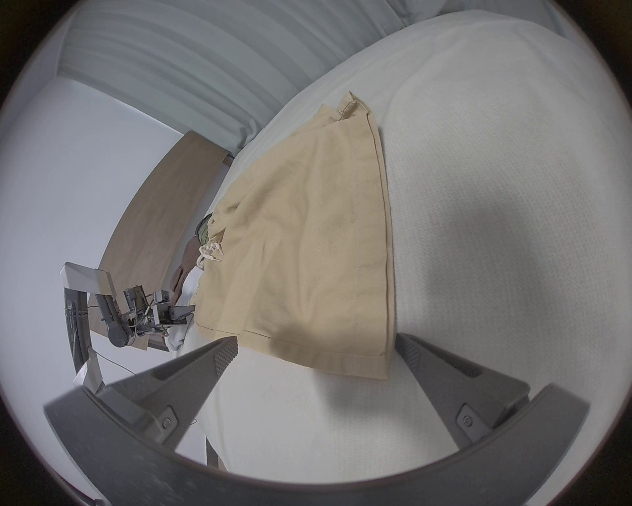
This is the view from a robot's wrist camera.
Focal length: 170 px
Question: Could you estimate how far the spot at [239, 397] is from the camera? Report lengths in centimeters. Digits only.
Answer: 15.0

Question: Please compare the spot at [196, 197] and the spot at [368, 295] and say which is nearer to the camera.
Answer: spot at [368, 295]

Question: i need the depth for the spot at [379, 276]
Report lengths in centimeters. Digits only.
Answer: 10.1

